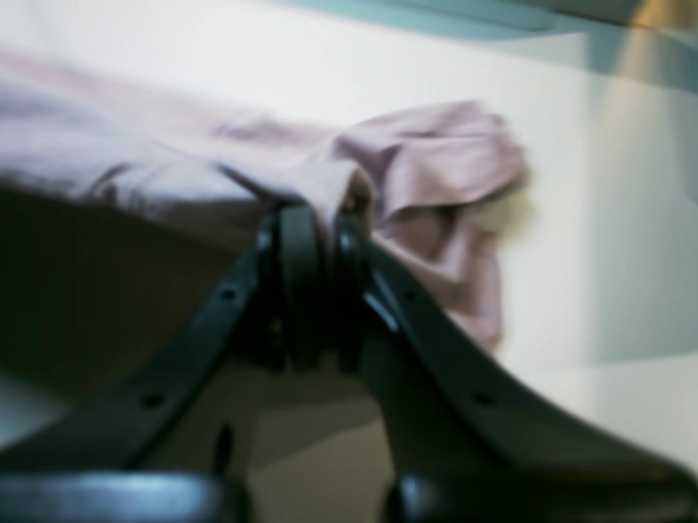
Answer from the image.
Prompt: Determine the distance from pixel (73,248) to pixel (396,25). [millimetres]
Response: about 475 millimetres

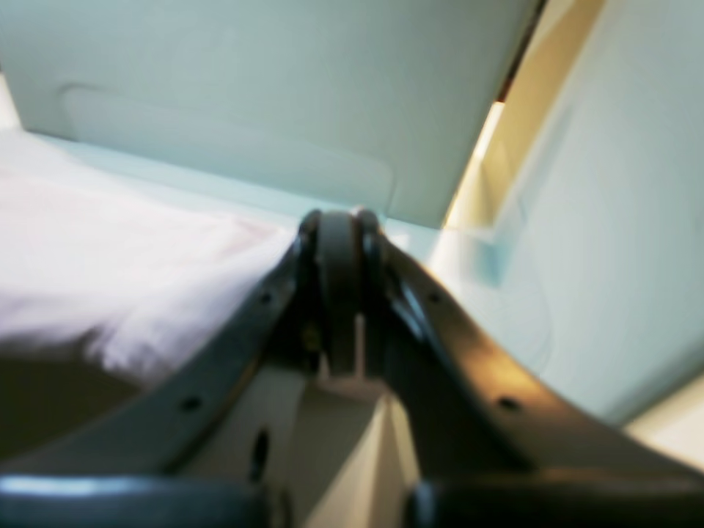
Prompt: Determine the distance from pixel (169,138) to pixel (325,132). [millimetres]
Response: about 267 millimetres

